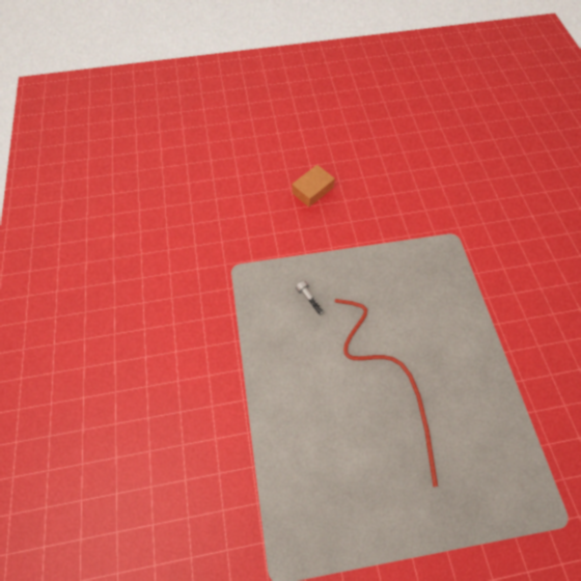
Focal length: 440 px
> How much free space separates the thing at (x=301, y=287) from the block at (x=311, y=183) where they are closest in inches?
Roughly 5 inches.
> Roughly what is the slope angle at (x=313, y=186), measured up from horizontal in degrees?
Roughly 1°.
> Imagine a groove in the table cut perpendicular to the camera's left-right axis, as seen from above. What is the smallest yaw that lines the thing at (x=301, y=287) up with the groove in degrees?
Roughly 34°.
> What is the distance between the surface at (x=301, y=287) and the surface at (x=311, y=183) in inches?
Roughly 6 inches.
